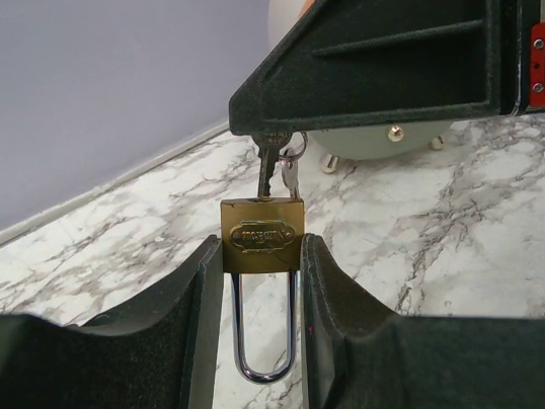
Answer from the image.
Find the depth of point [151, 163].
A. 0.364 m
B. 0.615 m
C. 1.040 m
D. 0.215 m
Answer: B
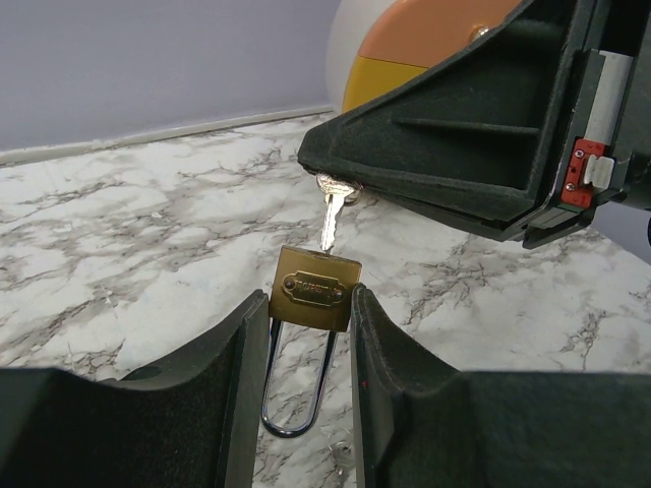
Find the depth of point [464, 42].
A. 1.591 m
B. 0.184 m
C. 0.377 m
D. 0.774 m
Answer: C
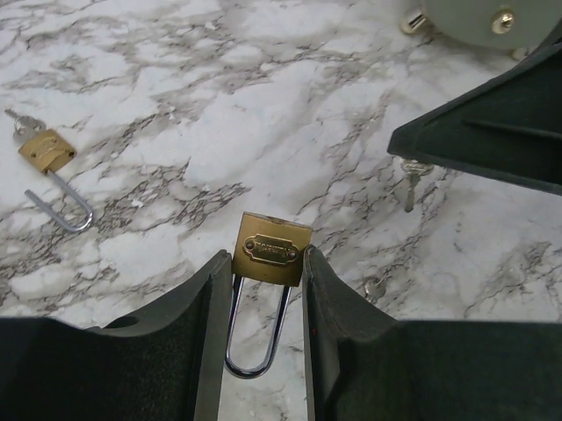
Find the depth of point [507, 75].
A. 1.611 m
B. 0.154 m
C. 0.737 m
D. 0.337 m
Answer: B
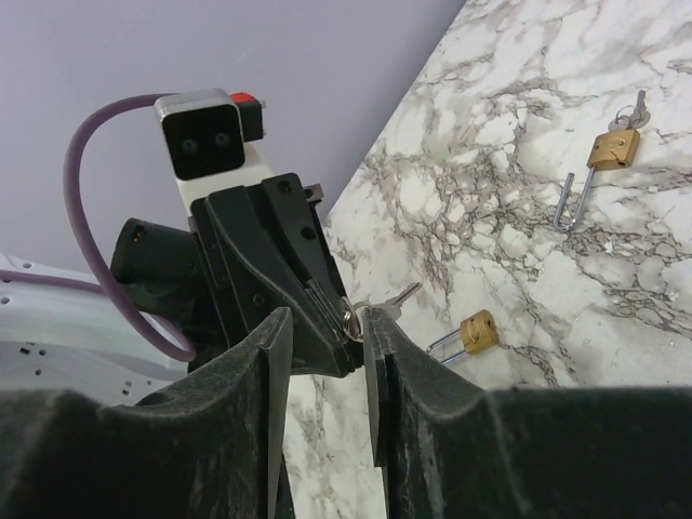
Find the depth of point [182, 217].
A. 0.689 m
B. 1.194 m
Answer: A
